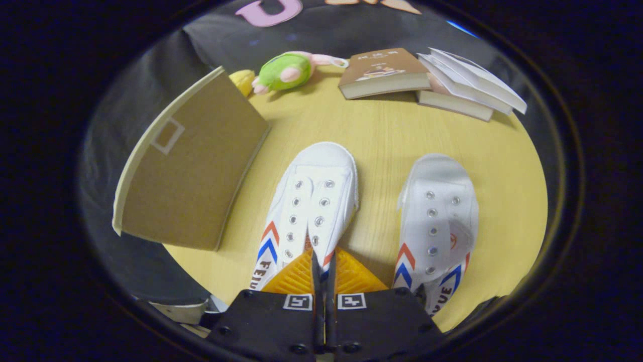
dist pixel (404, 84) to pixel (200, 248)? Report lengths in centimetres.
Roughly 44.0 centimetres.

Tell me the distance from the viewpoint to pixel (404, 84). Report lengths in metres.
About 0.198 metres.

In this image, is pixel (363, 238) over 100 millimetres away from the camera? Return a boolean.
true

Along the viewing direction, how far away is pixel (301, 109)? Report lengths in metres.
Depth: 0.297 metres.

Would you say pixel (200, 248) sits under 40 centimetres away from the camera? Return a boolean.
true

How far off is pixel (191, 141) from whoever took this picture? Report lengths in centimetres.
Its depth is about 14.8 centimetres.

